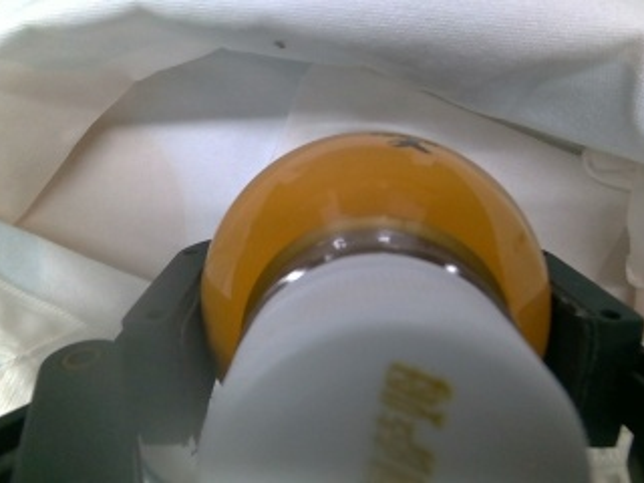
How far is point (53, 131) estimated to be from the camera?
0.172 meters

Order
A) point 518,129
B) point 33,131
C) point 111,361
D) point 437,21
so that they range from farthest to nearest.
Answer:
point 518,129 > point 33,131 > point 437,21 > point 111,361

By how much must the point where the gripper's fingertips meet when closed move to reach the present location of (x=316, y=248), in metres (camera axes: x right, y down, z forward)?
(-0.009, -0.005, -0.039)

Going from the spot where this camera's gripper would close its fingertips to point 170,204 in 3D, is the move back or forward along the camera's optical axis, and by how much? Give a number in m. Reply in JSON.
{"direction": "forward", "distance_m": 0.088}

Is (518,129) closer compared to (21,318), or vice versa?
(21,318)

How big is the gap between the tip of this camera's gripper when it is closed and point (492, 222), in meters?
0.042

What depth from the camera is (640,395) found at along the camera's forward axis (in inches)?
2.79

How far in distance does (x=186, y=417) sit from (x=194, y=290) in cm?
2.4

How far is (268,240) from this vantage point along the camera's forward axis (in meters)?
0.078

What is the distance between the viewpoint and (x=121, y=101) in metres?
0.194

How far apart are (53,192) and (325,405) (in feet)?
0.652

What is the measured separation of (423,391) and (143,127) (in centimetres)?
18.4

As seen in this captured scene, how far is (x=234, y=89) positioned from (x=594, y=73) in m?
0.137

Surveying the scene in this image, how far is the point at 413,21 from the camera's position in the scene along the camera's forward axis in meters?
0.104

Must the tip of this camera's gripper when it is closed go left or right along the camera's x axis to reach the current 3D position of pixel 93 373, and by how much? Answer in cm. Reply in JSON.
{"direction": "left", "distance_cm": 4.2}

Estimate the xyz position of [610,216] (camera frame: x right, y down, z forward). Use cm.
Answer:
(12.5, -1.1, 19.0)

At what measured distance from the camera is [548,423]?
51 mm

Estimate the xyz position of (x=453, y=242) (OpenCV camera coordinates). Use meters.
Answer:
(0.023, 0.000, 0.075)

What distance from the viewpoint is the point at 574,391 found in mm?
77

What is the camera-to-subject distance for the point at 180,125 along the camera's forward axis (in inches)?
7.67

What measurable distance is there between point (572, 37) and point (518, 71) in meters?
0.014

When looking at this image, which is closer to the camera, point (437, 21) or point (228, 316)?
point (228, 316)

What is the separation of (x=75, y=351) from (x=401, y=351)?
0.169 feet

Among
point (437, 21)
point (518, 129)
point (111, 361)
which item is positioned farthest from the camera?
point (518, 129)

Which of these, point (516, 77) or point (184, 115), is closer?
point (516, 77)

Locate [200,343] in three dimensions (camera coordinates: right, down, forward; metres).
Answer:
(-0.024, 0.020, 0.085)

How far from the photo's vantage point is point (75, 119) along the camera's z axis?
176 millimetres
